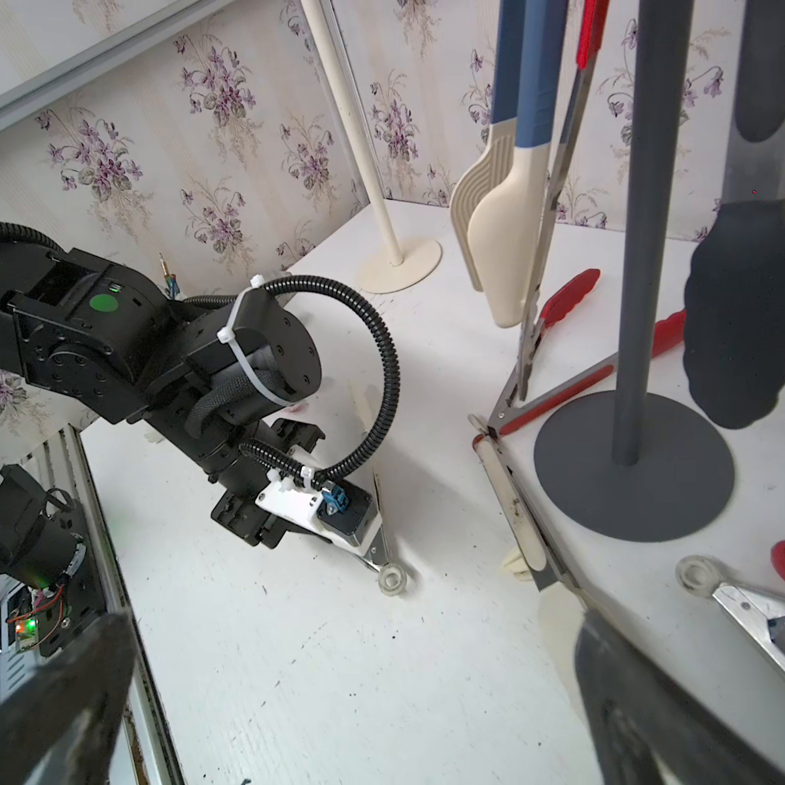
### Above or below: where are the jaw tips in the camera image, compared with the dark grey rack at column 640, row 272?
Below

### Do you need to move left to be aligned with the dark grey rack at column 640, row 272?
No

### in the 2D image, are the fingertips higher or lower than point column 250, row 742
Higher

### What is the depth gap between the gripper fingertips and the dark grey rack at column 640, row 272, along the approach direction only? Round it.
19 cm

